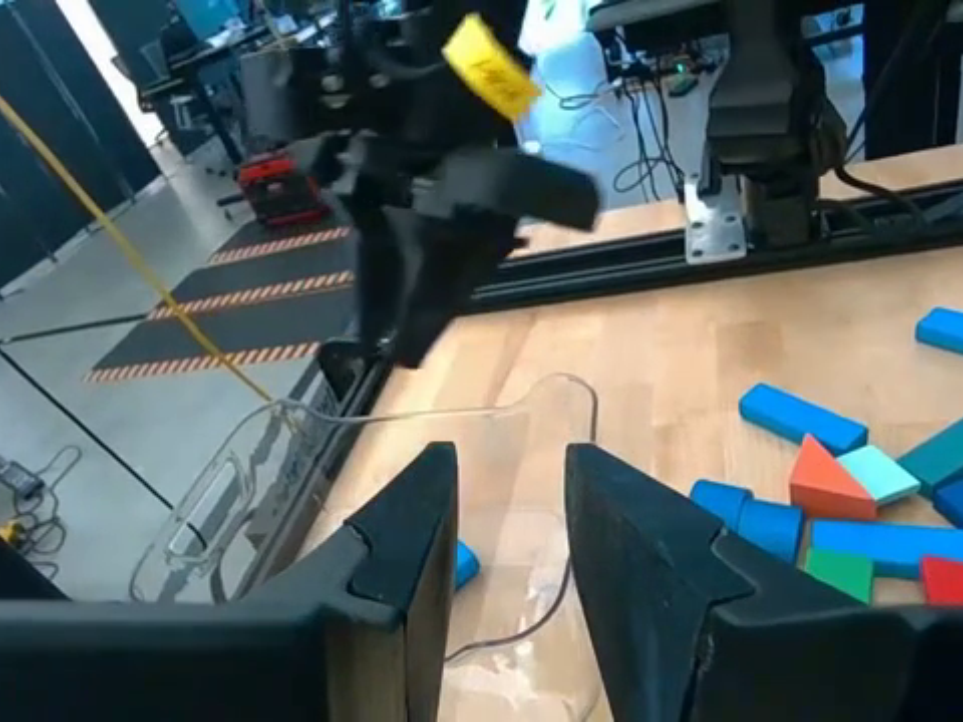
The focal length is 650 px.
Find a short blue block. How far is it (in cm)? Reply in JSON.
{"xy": [791, 418], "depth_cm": 40.5}
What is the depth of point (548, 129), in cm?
368.8
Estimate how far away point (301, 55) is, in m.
0.23
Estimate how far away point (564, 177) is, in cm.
22.2
